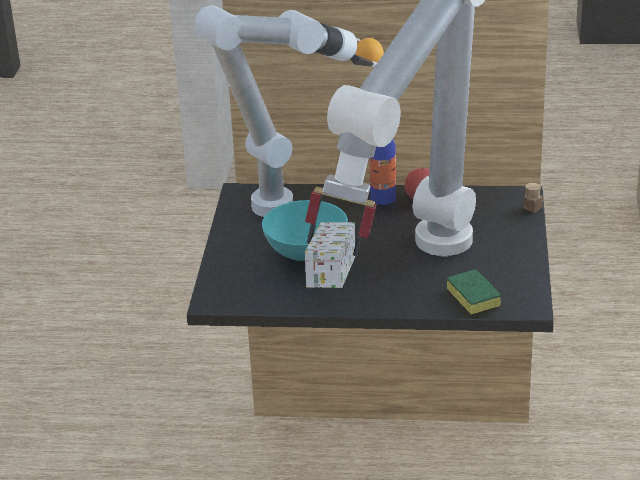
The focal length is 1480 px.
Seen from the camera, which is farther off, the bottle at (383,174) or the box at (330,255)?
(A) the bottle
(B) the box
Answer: (A) the bottle
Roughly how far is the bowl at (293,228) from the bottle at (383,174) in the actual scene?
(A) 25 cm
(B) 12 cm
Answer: (A) 25 cm
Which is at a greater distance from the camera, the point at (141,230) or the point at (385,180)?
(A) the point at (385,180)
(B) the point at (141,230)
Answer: (B) the point at (141,230)
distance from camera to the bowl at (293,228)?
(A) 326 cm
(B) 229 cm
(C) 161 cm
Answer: (A) 326 cm
